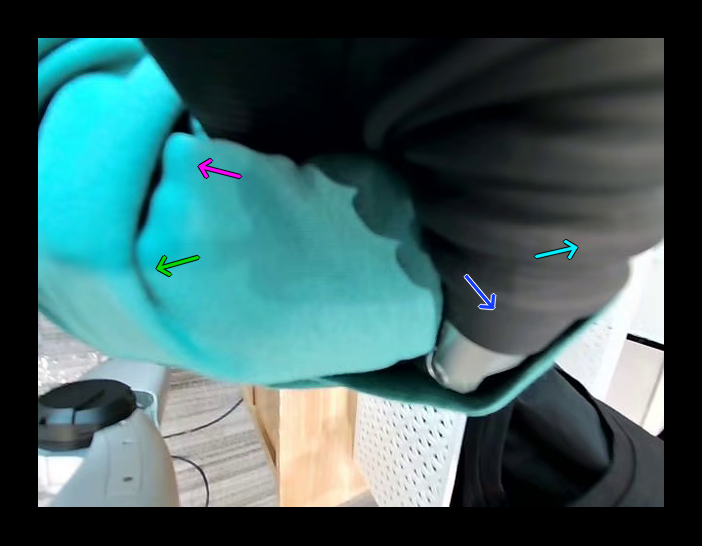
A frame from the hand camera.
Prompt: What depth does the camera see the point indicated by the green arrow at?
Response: 6.9 centimeters

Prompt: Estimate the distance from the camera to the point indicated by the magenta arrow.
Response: 6.6 centimeters

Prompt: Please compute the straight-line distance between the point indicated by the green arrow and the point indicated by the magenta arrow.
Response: 2.5 centimeters

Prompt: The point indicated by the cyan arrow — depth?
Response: 6.4 centimeters

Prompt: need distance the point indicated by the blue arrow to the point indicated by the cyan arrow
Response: 2.2 centimeters

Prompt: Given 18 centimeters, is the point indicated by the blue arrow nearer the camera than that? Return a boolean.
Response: True

